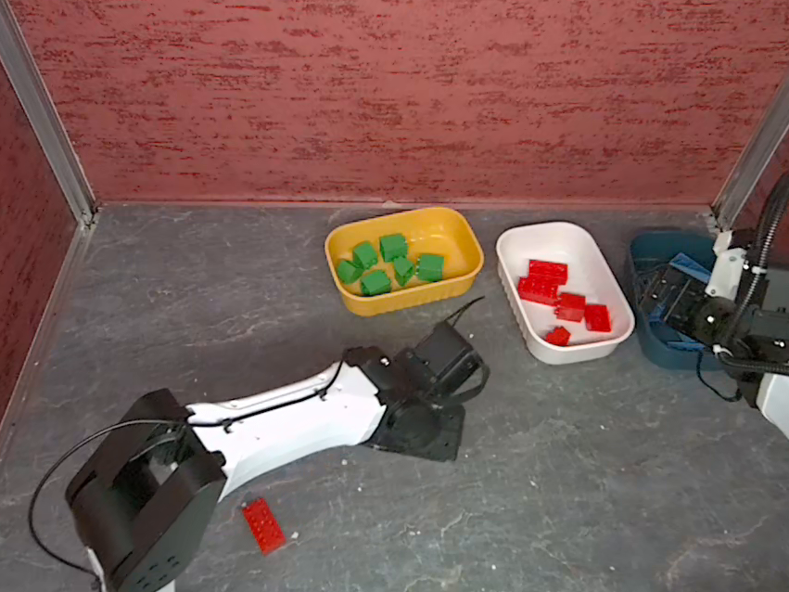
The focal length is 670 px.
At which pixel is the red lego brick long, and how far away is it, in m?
(268, 534), 0.853 m
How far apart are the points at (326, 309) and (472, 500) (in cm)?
37.4
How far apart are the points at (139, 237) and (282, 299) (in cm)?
30.2
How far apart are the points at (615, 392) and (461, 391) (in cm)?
23.0
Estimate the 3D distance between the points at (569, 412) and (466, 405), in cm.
15.0
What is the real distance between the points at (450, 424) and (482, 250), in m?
0.380
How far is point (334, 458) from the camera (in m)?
0.937
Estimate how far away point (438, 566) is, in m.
0.846
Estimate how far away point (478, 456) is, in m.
0.940
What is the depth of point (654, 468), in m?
0.930
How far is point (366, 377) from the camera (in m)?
0.620
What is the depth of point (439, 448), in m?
0.777
